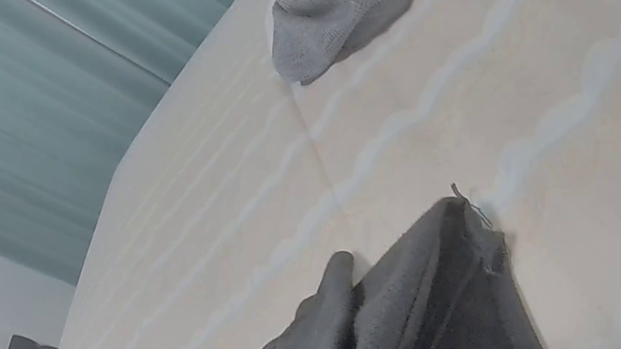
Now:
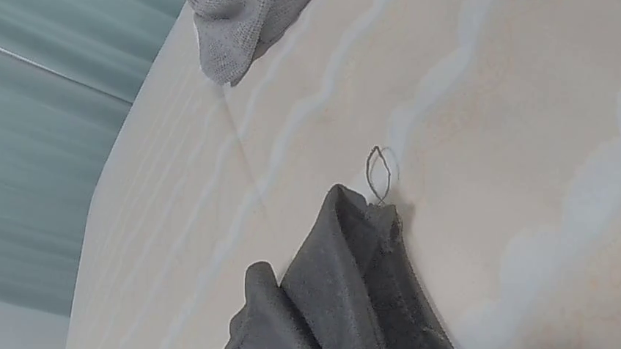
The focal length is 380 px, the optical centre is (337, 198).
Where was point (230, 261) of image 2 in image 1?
[296, 263]
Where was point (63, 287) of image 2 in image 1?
[71, 254]
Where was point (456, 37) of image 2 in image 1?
[578, 83]
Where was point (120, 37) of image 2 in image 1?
[165, 15]
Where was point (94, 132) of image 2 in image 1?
[125, 105]
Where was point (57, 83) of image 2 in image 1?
[98, 51]
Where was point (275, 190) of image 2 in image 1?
[358, 199]
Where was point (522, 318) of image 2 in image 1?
out of view
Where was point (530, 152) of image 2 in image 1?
out of view
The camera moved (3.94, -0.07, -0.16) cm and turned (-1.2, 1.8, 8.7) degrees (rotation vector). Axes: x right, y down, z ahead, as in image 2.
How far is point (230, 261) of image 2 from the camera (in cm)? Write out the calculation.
Same point in image 1: (296, 263)
Lens distortion: small
Without the rotation = (296, 263) rotated by (1.2, -1.8, -8.7) degrees = (294, 261)
Parallax in x = 294 - 230 = 64 px
Pixels from centre = 294 - 337 = -43 px
Depth = (focal length * move right - pixels from centre * move ahead) / parallax = (380 * 3.94 - (-43) * (-0.16)) / 64 = (1497.2 - 6.88) / 64 = 1490.32 / 64 = 23.3 cm
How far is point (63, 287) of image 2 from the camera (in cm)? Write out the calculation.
Same point in image 1: (71, 254)
Lens distortion: too large to triangulate
Estimated depth ≈ 202.4 cm
